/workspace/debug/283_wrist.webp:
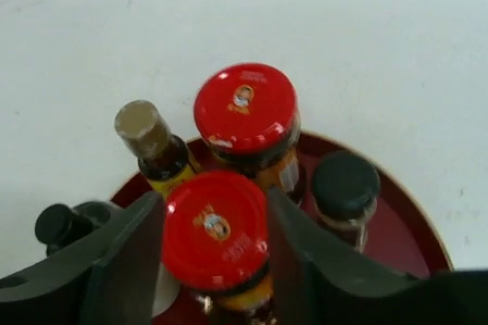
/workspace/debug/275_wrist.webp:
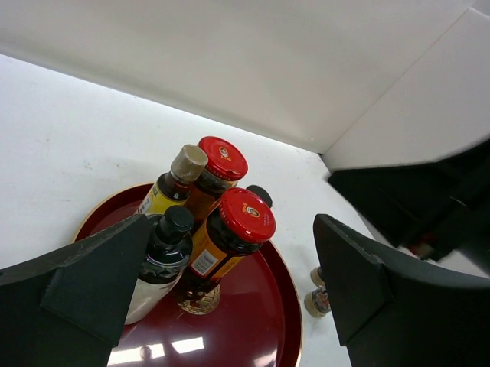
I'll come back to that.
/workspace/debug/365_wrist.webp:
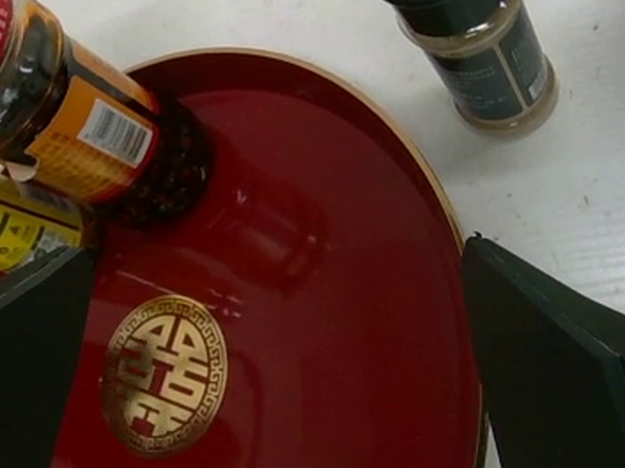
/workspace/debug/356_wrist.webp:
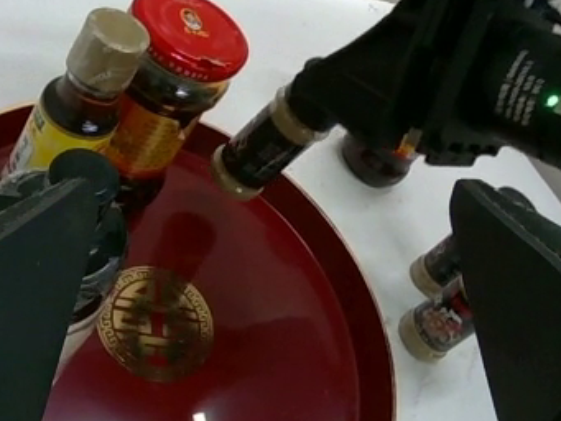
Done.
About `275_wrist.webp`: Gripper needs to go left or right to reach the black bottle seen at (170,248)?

Left for the black bottle seen at (170,248).

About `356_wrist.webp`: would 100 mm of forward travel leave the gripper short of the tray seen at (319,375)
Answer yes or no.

No

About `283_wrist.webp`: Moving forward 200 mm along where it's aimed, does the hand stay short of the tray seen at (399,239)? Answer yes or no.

No

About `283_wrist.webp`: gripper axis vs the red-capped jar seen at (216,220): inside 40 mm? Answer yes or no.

No

